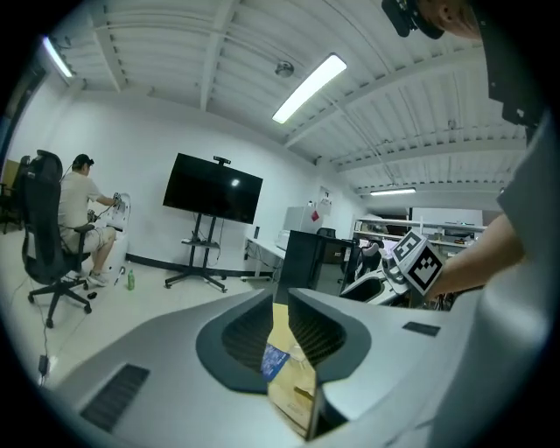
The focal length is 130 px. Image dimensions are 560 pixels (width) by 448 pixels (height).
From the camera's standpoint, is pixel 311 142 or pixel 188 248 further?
pixel 311 142

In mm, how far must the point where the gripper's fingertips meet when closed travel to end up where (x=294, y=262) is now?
1293

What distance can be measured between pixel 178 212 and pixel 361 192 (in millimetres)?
7174

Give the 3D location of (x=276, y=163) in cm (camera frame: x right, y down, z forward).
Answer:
(-21.2, -177.9, 379.5)

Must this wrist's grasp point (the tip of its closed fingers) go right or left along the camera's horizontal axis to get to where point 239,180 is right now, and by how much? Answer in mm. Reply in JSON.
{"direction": "left", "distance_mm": 917}

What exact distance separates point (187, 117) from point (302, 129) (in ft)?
9.89

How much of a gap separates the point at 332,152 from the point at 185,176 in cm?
429.6

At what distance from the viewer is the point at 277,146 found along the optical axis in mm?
3800

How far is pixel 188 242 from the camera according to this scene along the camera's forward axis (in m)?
1.98

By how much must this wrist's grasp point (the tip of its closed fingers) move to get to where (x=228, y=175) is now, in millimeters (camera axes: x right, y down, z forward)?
(-1108, -980, 2330)

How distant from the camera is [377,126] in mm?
2325

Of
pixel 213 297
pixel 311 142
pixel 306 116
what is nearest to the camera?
pixel 213 297

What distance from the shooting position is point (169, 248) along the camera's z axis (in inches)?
94.98

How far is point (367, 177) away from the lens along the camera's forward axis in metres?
4.85

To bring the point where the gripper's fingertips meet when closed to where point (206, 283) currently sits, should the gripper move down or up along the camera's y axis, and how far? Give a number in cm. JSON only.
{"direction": "down", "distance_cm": 128.3}

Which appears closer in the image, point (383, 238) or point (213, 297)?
point (213, 297)

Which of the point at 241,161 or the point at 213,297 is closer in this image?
the point at 213,297

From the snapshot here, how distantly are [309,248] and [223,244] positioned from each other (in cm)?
256.2

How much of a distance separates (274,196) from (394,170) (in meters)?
4.34

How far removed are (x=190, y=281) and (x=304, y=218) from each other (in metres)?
3.02

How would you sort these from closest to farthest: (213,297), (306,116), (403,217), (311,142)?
(213,297) → (306,116) → (311,142) → (403,217)

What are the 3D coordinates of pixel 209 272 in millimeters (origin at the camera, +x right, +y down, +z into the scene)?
(-1835, 1257, 2886)

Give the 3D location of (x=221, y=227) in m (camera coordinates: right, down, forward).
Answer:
(-1.506, 0.150, 3.018)

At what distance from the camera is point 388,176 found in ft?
13.35

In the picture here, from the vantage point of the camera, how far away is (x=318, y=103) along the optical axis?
7.364ft

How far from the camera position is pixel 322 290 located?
110.4cm

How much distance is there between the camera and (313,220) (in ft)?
11.34
